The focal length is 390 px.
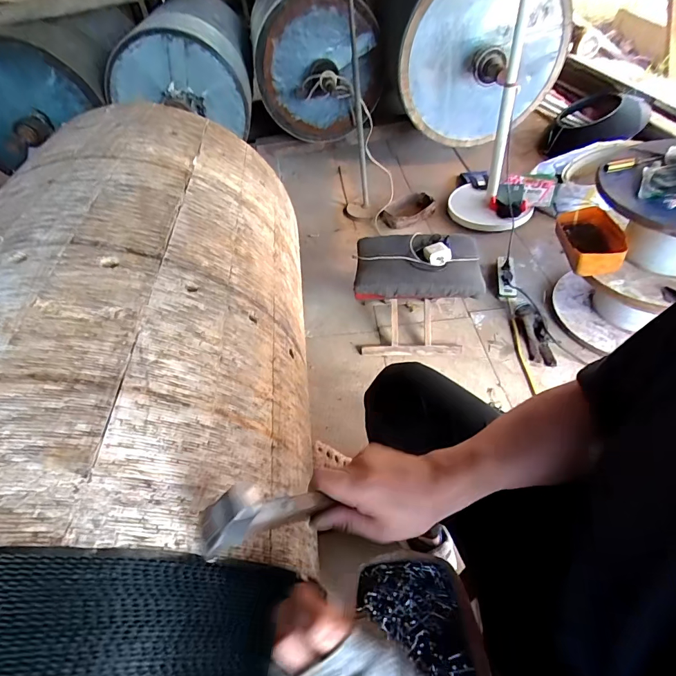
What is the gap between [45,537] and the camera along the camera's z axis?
0.27 m

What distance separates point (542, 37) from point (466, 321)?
1.19 meters

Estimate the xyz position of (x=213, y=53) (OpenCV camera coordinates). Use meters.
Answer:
(-0.484, -1.110, 1.535)

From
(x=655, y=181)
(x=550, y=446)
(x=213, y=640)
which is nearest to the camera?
(x=213, y=640)

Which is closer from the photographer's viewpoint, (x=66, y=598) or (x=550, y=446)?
(x=66, y=598)

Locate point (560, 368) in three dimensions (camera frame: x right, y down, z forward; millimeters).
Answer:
(613, 83, 1084)

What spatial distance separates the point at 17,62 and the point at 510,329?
6.787ft

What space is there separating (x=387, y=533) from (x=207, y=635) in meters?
0.16

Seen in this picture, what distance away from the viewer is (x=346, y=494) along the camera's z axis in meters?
0.34

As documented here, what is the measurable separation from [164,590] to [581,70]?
94.73 inches

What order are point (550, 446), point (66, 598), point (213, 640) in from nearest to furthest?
point (66, 598)
point (213, 640)
point (550, 446)

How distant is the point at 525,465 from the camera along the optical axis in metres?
0.39

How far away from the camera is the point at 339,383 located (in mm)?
1202

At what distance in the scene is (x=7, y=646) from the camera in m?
0.23

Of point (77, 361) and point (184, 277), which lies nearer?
point (77, 361)

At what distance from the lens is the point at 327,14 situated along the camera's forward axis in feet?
5.14

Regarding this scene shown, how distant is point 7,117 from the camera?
163.1 cm

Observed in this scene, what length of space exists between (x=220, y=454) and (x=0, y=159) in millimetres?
2107

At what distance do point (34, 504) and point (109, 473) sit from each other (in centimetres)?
4.9

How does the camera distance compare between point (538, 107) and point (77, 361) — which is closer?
point (77, 361)

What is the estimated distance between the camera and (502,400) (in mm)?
1048

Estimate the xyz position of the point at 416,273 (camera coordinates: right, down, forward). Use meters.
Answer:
(0.201, -0.166, 1.007)

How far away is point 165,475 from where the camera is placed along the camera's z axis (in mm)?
337
